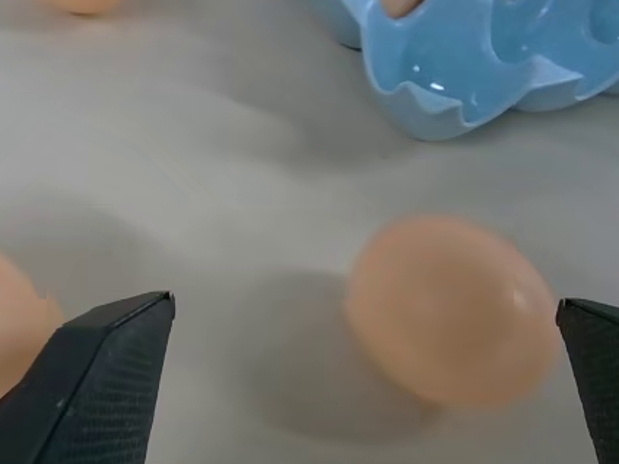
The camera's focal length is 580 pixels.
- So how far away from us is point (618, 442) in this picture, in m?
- About 0.079 metres.
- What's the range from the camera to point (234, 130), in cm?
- 19.3 centimetres from the camera.
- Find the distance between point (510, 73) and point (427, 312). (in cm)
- Approximately 11.3 centimetres.
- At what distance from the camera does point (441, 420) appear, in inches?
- Approximately 5.2 inches.
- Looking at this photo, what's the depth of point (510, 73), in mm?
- 196 millimetres from the camera.
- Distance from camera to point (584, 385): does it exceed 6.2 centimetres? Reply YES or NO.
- YES
